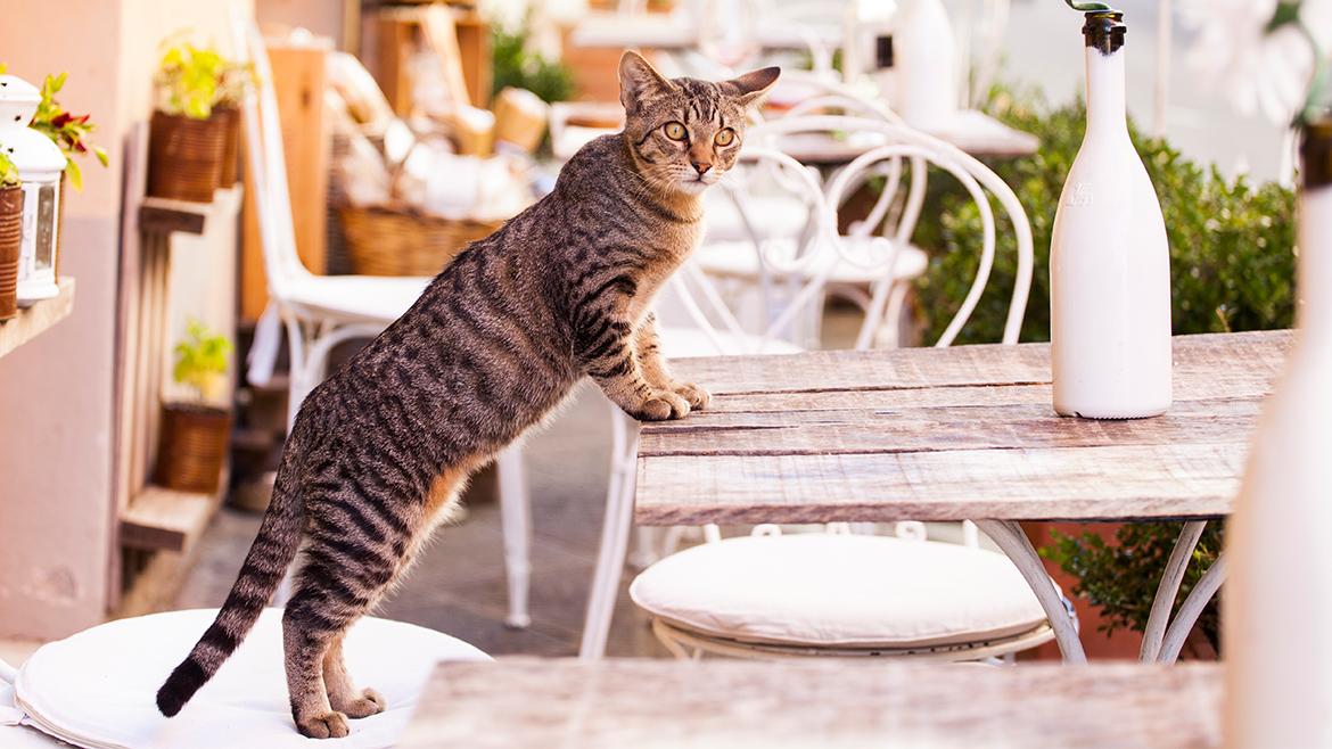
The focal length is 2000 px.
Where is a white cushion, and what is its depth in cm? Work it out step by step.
Pixel: (840, 593)
Edge pixels: (629, 590), (1036, 601)
Apparent size = √((1036 - 629)² + (601 - 590)²) = 407 px
Actual size ≈ 39.3 cm
Distance = focal length × actual size / apparent size = 2000 × 39.3 / 407 = 193.1 cm
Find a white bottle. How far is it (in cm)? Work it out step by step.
Pixel: (1110, 258)
Edge pixels: (1106, 10), (1110, 414)
Apparent size = √((1110 - 1106)² + (414 - 10)²) = 404 px
Actual size ≈ 33.0 cm
Distance = focal length × actual size / apparent size = 2000 × 33.0 / 404 = 163.4 cm
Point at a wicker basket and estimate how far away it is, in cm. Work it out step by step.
Pixel: (405, 240)
Edge pixels: (346, 241), (502, 224)
Apparent size = √((502 - 346)² + (241 - 224)²) = 157 px
Actual size ≈ 24.8 cm
Distance = focal length × actual size / apparent size = 2000 × 24.8 / 157 = 315.9 cm
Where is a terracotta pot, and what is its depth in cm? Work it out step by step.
Pixel: (192, 447)
Edge pixels: (182, 491), (202, 406)
Apparent size = √((202 - 182)² + (491 - 406)²) = 87 px
Actual size ≈ 11.8 cm
Distance = focal length × actual size / apparent size = 2000 × 11.8 / 87 = 271.3 cm
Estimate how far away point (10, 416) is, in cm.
242.7
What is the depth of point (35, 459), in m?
2.44
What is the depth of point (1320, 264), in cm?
125.3
